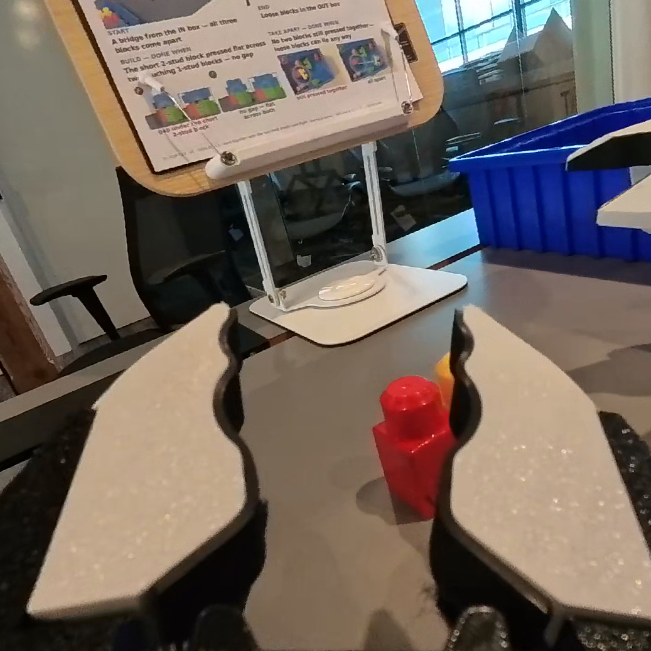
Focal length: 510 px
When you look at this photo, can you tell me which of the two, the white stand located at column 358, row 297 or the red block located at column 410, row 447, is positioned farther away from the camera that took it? It's the white stand.
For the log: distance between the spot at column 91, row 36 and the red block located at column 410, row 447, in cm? Close to 40.7 cm.
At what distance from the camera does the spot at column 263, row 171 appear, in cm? It's 46.6 cm away.
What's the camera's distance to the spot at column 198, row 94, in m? The depth is 0.441 m.
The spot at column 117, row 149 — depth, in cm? Its depth is about 41.8 cm.
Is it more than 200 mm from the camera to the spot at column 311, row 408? Yes.
